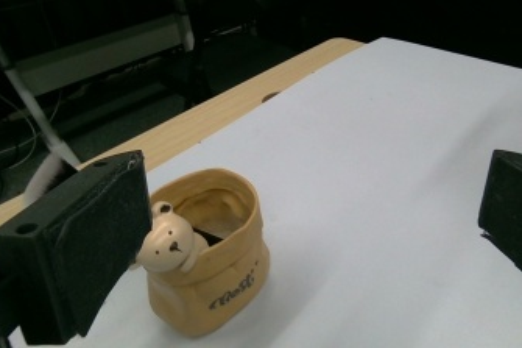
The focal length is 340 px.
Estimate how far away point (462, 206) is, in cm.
29.5
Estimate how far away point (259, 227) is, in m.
0.21
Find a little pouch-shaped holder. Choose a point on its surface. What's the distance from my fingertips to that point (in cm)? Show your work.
Where the fingertips would meet: at (321, 167), depth ~ 11.2 cm
Little pouch-shaped holder: at (212, 264), depth ~ 18.5 cm
Ahead = object depth - fingertip depth = 18.5 - 11.2 = 7.3 cm
Right of the fingertips ~ -5.3 cm
Down from the fingertips ~ 5.5 cm
Distance = sqrt(ahead**2 + right**2 + down**2) = sqrt(7.3**2 + (-5.3)**2 + 5.5**2) = 10.6 cm
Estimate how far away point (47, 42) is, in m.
1.41
